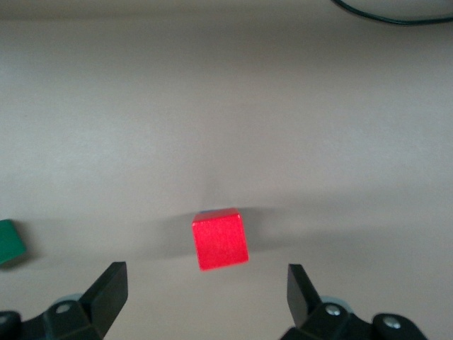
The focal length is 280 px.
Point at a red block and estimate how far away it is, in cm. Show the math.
Pixel: (219, 235)
Opposite edges: (194, 243), (244, 233)
Span in the image = √((244 - 194)² + (243 - 233)²) = 51 px
True span ≈ 5.2 cm
Distance from the camera = focal length × true span / span in the image = 280 × 5.2 / 51 = 28.5 cm
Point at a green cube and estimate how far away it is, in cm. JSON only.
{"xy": [11, 244], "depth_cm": 34.0}
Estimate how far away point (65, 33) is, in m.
0.356
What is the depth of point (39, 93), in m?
0.356
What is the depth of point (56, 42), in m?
0.356
